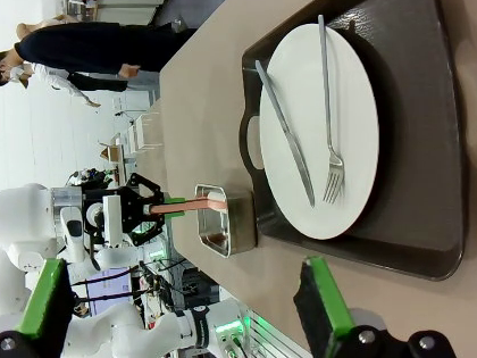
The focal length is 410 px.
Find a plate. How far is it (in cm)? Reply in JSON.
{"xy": [294, 68], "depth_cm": 51.2}
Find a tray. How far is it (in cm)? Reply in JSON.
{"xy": [382, 8], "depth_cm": 36.7}
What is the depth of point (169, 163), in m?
1.30
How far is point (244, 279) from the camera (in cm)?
78.1
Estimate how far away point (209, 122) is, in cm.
91.9
